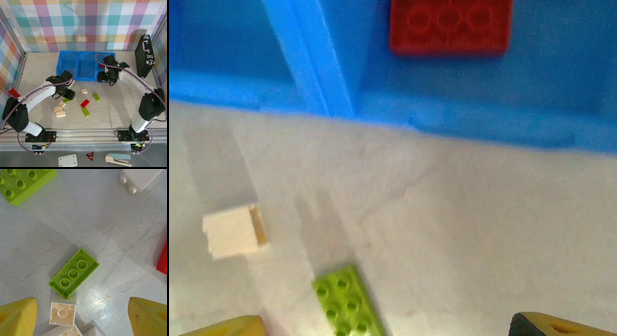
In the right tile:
Lateral shift needed to align the end effector with the sorted red brick at 451,20?
A) 3.5 centimetres to the right
B) 3.5 centimetres to the left
Answer: A)
wrist view, fingers at the sorted red brick at 451,20, up or down?
A) up
B) down
Answer: A)
What lateral offset separates the wider lime brick at 350,311 from the gripper's fingertips?
A) 2.3 centimetres to the left
B) 2.3 centimetres to the right
Answer: A)
How far away along the pointing direction is the wider lime brick at 350,311 from the gripper fingertips?
A) 10.8 centimetres
B) 19.9 centimetres
Answer: A)
What depth would a depth sensor at the camera report for the sorted red brick at 451,20?
A) 40.1 centimetres
B) 18.9 centimetres
C) 84.8 centimetres
Answer: B)
